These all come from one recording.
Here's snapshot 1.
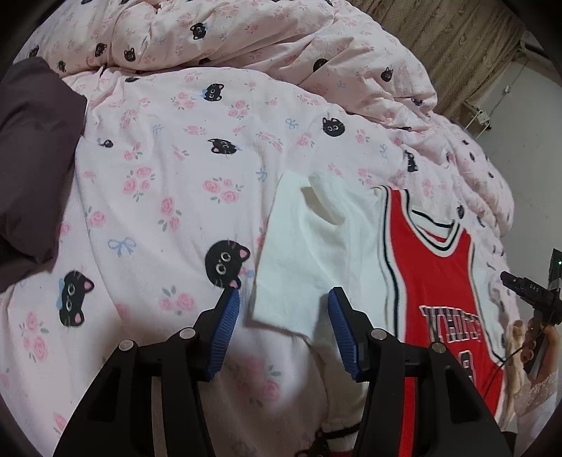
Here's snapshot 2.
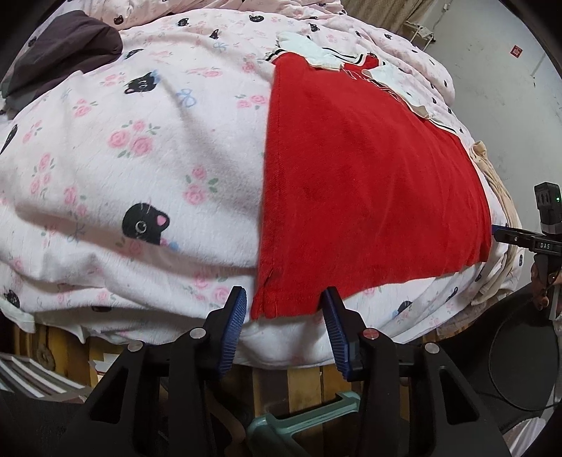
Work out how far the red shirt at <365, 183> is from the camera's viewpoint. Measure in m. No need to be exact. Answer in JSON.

{"answer_m": 0.12}

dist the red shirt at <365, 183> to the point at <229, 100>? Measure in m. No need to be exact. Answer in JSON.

{"answer_m": 0.10}

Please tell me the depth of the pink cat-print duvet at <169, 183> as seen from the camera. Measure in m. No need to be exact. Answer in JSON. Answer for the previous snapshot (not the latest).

{"answer_m": 0.13}

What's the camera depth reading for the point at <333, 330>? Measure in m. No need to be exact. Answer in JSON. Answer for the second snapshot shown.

{"answer_m": 0.09}

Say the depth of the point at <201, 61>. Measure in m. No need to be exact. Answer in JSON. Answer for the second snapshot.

{"answer_m": 0.13}

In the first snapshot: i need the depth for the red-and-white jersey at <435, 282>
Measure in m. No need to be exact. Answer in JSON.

{"answer_m": 0.18}

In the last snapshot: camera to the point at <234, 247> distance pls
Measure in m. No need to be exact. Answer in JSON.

{"answer_m": 0.11}

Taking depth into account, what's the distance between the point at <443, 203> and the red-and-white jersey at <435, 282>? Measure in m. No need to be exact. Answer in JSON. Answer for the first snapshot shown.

{"answer_m": 0.15}

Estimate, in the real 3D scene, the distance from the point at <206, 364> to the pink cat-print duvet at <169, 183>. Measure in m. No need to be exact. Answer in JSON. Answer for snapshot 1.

{"answer_m": 0.12}

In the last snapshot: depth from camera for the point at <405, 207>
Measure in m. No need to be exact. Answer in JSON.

{"answer_m": 0.14}

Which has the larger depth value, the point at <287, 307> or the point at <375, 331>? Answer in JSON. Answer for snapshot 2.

{"answer": "point at <287, 307>"}

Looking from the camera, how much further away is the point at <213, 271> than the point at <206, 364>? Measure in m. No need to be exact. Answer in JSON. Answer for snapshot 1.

{"answer_m": 0.05}

